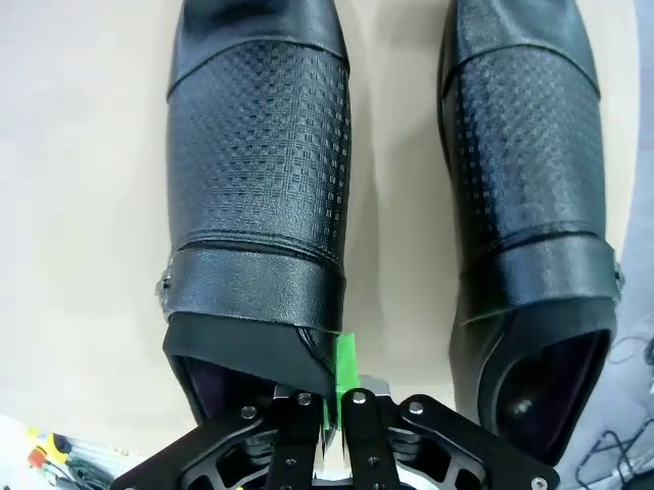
Compared with the point at (x=195, y=449), the point at (x=613, y=147) is farther from the lens by three inches.
The distance of the point at (x=16, y=130) from the point at (x=317, y=185) is about nine inches.
The image puts the point at (x=504, y=262) at a depth of five inches.
Measured from the camera, the point at (x=523, y=334) is five inches away.
The distance from the camera to the point at (x=219, y=282) comes out to five inches.
The image puts the point at (x=317, y=185) at a depth of five inches.
